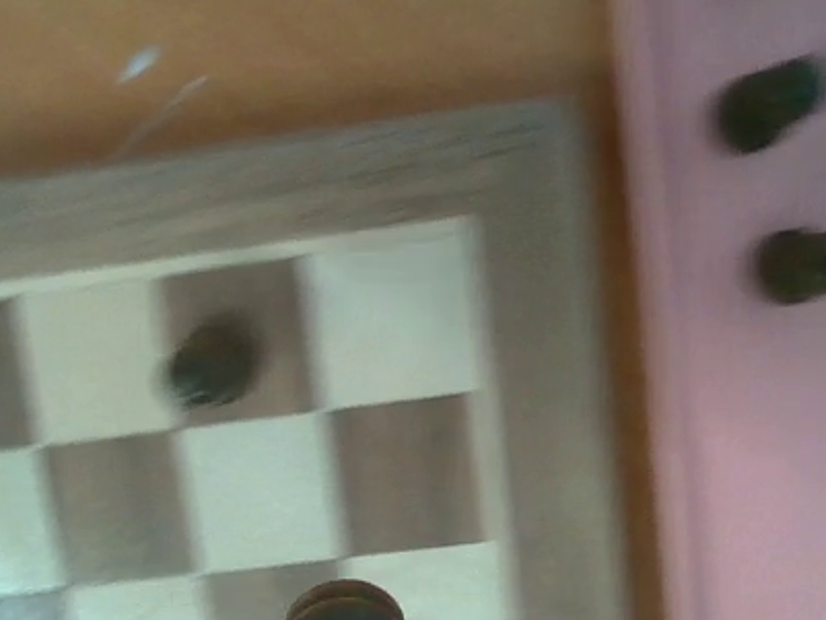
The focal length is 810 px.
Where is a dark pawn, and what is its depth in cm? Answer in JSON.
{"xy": [765, 101], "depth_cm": 15.2}
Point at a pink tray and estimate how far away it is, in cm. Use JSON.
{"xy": [824, 429], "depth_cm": 17.7}
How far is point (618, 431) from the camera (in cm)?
18.1
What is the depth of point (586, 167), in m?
0.176
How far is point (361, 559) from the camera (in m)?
0.165
